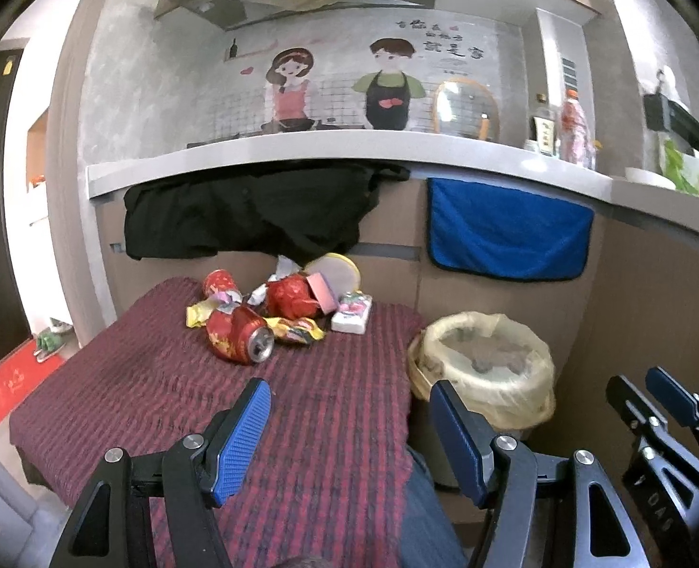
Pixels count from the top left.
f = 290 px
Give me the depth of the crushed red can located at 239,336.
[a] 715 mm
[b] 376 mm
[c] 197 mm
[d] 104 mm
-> b
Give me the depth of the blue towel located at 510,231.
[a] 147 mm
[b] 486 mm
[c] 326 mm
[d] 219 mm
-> b
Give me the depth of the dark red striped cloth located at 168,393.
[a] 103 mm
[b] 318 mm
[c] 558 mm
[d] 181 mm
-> b
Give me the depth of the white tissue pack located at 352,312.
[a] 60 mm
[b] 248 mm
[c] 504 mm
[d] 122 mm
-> c
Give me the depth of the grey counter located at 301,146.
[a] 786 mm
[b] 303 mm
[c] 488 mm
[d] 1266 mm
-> c
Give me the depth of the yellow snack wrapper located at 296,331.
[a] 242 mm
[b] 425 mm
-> b
